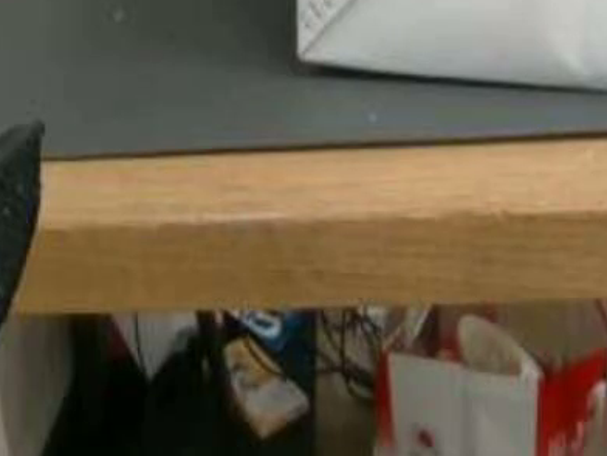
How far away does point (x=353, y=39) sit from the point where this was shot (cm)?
27.1 cm
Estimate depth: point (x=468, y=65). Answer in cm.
26.4 cm
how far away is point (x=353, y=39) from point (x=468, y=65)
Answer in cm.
4.2 cm
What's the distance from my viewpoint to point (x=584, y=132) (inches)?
9.2 in
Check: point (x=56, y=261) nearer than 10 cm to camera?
no
